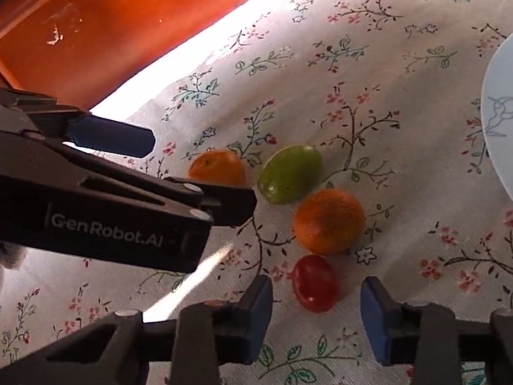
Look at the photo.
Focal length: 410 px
Query: How wide must the gripper open to fit around the red tomato @ <315, 284>, in mm? Leave out the unit.
Result: 19
Query: Give me the depth of the green fruit @ <293, 170>. Give it in mm. Leave out the unit.
Result: 199
Query: What is the distance between the green fruit @ <293, 170> and the red tomato @ <315, 284>, measured point to point, in mm? Leave out the unit.
Result: 59
Query: From the camera, how far is the red tomato @ <315, 284>, in mm? Leave out the unit.
Result: 167
